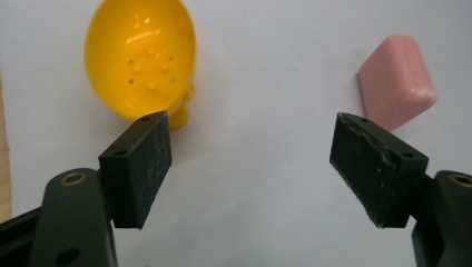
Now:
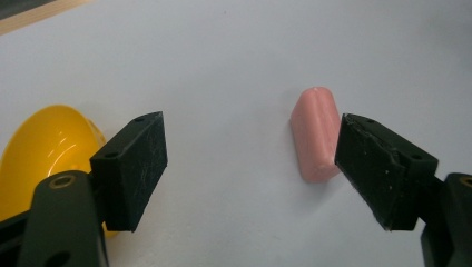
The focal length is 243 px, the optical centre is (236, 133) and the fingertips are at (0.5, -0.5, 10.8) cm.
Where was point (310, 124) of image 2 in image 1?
[394, 64]
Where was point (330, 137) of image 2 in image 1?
[417, 75]
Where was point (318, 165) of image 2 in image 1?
[401, 98]
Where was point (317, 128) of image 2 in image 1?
[403, 66]
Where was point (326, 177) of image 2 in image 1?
[407, 115]
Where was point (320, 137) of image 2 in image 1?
[406, 73]
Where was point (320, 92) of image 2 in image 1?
[405, 39]
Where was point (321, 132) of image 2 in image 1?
[407, 70]
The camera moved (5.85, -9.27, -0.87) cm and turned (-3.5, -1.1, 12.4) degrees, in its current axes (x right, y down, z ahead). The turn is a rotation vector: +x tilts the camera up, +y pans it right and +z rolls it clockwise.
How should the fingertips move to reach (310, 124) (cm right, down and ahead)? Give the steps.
Same point in image 1: (394, 64)
Lens distortion: small
With the camera's turn undone = (394, 64) rotated by (3.5, 1.1, -12.4) degrees = (384, 12)
Disparity in y = 12 - 124 = -112 px
Pixels from centre = 12 - 133 = -121 px
Depth = (focal length × move down - pixels from centre × move ahead) / disparity = (243 × (-9.27) - (-121) × (-0.87)) / (-112) = (-2252.61 - 105.27) / (-112) = -2357.88 / (-112) = 21.1 cm
Right of the camera = (x - centre x) × depth / focal length = (310 - 236) × 21.1 / 243 = 6.4 cm
Down from the camera = (y - centre y) × depth / focal length = (124 - 133) × 21.1 / 243 = -0.8 cm
From the fingertips = (right, down, depth) - fingertips = (6.4, -0.8, 21.1) - (0.5, -0.5, 10.8) = (5.9, -0.3, 10.3) cm
Is that point where the fingertips would close? no
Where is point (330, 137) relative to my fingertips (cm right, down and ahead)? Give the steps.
Same point in image 1: (417, 75)
Lens distortion: small
With the camera's turn undone = (417, 75) rotated by (3.5, 1.1, -12.4) degrees = (409, 18)
Disparity in y = 18 - 137 = -119 px
Pixels from centre = 18 - 133 = -115 px
Depth = (focal length × move down - pixels from centre × move ahead) / disparity = (243 × (-9.27) - (-115) × (-0.87)) / (-119) = (-2252.61 - 100.05) / (-119) = -2352.66 / (-119) = 19.8 cm
Right of the camera = (x - centre x) × depth / focal length = (330 - 236) × 19.8 / 243 = 7.7 cm
Down from the camera = (y - centre y) × depth / focal length = (137 - 133) × 19.8 / 243 = 0.3 cm
From the fingertips = (right, down, depth) - fingertips = (7.7, 0.3, 19.8) - (0.5, -0.5, 10.8) = (7.2, 0.8, 9.0) cm
Is that point where the fingertips would close? no
